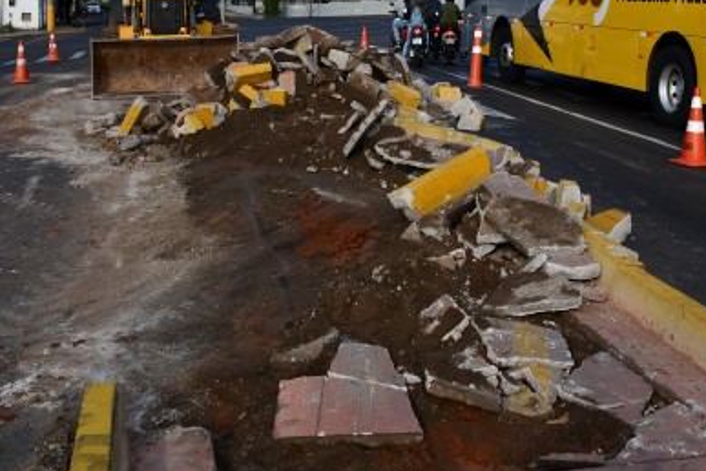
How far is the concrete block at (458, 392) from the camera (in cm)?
425.0
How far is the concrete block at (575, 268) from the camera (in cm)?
545.7
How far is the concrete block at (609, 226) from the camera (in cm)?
664.8
